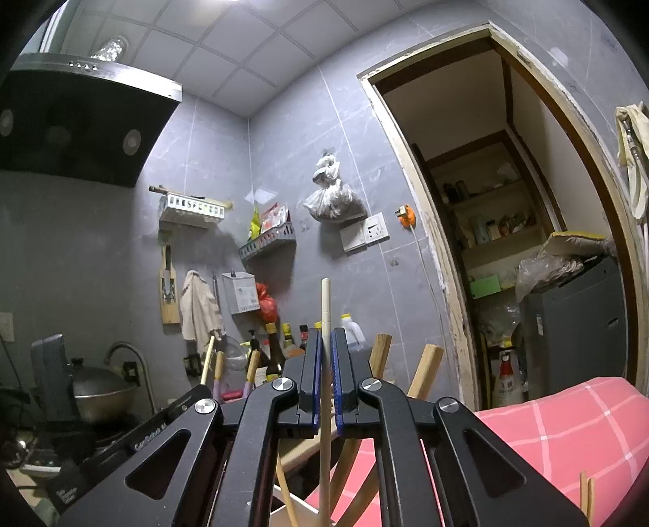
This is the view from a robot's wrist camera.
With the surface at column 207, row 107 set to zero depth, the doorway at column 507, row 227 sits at 41.1 centimeters.
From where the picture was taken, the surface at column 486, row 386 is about 122.9 centimeters away.
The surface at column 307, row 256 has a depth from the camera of 98.6 centimeters.
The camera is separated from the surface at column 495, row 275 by 147.8 centimeters.
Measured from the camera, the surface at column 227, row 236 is 105.0 centimeters away.
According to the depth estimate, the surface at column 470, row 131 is 158.6 centimeters from the camera.
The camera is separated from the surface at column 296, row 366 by 9.2 centimeters.
